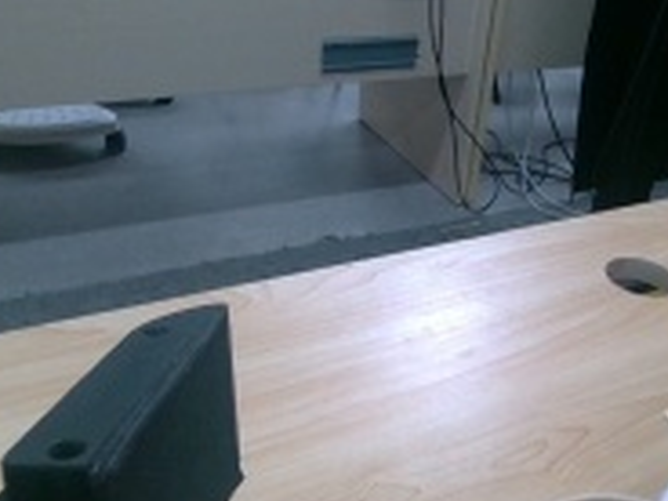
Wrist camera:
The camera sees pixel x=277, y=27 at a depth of 1.5 metres.
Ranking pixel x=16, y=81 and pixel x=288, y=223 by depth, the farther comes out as pixel x=288, y=223.
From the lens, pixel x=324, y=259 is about 1.6 metres away.
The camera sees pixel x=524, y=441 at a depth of 0.4 metres.
